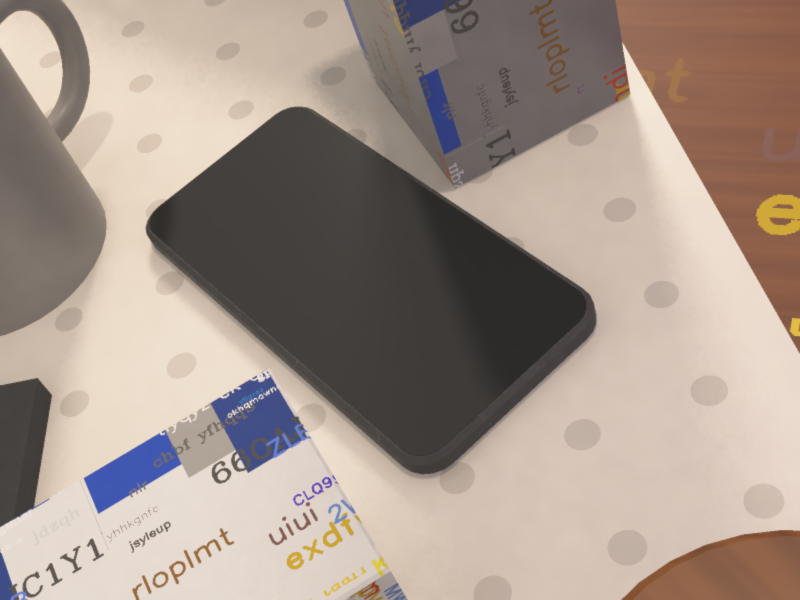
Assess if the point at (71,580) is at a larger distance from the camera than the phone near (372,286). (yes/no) No
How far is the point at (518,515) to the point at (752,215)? Roughly 0.119 metres
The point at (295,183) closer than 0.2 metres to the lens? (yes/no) No
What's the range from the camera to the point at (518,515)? Roughly 0.340 metres
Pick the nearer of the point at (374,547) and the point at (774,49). The point at (374,547)
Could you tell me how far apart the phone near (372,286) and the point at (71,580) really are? Roughly 0.147 metres
